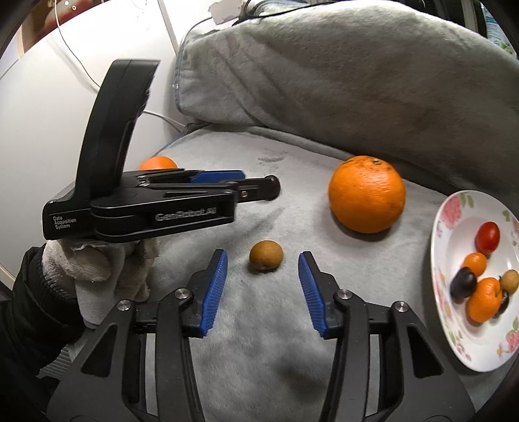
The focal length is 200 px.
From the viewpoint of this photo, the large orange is 134 millimeters away.
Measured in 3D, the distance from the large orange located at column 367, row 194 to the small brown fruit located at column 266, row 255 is 91 millimeters.
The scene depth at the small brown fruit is 153 millimeters.
